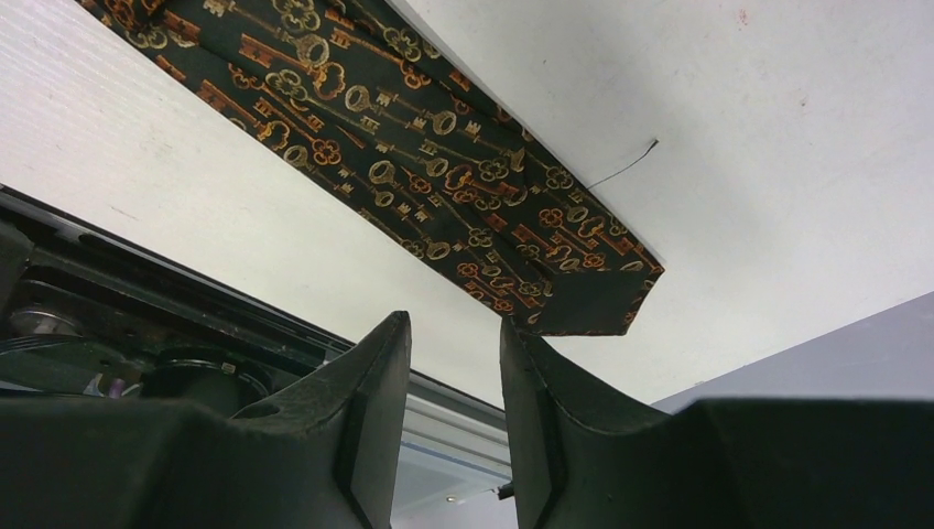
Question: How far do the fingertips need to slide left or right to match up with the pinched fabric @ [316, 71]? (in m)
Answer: 0.041 to the left

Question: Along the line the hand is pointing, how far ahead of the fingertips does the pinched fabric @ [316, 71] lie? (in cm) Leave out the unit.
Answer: 5.3

